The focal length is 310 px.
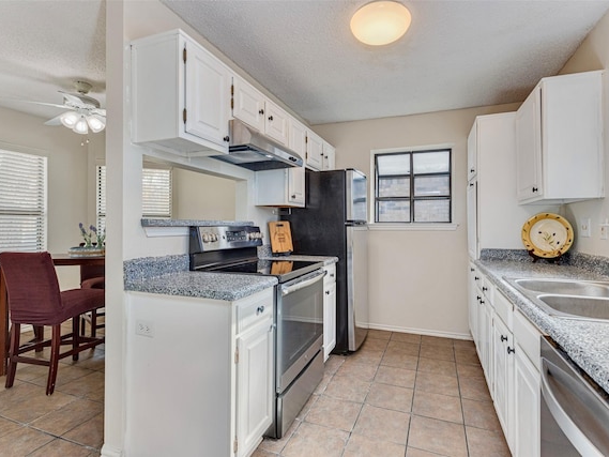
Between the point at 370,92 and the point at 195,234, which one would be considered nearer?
the point at 195,234

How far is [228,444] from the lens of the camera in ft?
4.60

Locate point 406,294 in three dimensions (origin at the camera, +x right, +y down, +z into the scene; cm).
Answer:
(121, 78, 358)

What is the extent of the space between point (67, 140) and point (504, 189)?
5.10 m

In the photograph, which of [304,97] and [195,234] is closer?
[195,234]

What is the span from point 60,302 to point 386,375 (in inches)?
104

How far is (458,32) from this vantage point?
2.05m

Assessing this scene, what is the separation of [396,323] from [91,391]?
2.97 m

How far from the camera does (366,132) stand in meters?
3.78

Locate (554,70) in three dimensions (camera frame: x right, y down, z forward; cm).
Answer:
(214, -135, 252)

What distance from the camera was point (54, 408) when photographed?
86.1 inches

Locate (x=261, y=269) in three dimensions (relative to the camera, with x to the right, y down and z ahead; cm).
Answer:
(-29, 28, 212)

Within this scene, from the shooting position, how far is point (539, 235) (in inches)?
91.8

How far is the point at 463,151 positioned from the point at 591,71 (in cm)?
141

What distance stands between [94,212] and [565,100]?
525cm

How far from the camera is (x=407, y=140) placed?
360cm

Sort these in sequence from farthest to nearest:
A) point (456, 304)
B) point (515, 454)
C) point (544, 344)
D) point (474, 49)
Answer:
point (456, 304), point (474, 49), point (515, 454), point (544, 344)

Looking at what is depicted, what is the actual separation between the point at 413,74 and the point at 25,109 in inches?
166

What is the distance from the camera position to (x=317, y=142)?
11.0 ft

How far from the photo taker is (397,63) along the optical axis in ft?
8.14

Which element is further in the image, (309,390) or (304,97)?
(304,97)

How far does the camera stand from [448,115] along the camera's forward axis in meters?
3.42

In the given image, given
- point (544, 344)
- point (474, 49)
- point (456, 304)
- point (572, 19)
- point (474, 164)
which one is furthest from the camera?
point (456, 304)
